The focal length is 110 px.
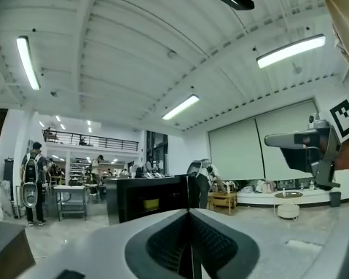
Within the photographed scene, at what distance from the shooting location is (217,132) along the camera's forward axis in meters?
3.72

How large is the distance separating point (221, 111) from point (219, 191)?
8.026 feet

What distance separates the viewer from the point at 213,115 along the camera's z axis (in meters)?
3.57

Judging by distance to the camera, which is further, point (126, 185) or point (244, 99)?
point (244, 99)

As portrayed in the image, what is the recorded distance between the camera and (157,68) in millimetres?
1905

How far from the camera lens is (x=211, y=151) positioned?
3.78 metres

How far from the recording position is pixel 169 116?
2.90 m

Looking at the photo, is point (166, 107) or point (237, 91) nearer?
point (237, 91)

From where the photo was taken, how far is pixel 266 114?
8.323 ft

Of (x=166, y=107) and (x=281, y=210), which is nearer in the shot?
(x=281, y=210)

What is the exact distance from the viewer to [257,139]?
2640 millimetres

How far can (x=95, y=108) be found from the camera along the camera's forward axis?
282.4 centimetres

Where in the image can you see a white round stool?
(288, 211)

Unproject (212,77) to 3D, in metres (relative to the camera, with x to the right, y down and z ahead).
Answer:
(0.731, -1.295, 2.031)

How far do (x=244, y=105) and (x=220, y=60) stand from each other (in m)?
1.97

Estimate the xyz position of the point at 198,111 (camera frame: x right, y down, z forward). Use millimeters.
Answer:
(700, -862, 3311)

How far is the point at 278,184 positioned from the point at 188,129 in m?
3.65

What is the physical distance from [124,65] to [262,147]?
12.284 ft
